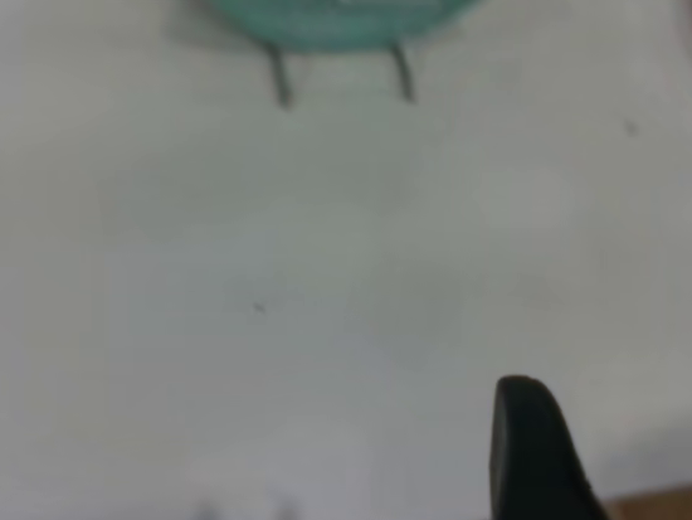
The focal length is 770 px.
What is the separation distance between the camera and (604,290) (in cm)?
46.8

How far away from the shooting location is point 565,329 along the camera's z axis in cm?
45.5

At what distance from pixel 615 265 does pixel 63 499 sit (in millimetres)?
337

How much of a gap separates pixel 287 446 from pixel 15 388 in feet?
0.458

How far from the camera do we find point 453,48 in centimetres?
50.9

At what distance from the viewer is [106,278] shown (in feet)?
1.372

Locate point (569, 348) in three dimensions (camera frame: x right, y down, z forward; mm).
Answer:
(131, 52, 452)

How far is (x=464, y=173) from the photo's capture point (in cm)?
47.9

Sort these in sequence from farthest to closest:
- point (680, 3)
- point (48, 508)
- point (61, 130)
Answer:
point (680, 3) > point (61, 130) > point (48, 508)

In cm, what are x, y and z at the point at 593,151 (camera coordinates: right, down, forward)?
(16.0, -7.0, 49.9)

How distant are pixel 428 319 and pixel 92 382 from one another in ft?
0.606

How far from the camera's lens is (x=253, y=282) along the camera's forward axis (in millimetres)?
432

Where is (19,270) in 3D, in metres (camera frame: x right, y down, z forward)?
(-0.172, 0.005, 0.412)

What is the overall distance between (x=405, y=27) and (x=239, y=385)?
0.248m

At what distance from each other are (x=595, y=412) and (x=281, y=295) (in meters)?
0.192

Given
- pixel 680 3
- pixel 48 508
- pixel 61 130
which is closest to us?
pixel 48 508

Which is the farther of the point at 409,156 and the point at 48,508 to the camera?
the point at 409,156

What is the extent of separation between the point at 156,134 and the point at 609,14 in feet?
1.047

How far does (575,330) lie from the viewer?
456 millimetres

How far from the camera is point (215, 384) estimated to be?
0.410 metres

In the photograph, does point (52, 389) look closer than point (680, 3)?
Yes

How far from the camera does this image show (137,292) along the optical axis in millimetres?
419

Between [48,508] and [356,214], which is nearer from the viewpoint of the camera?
[48,508]
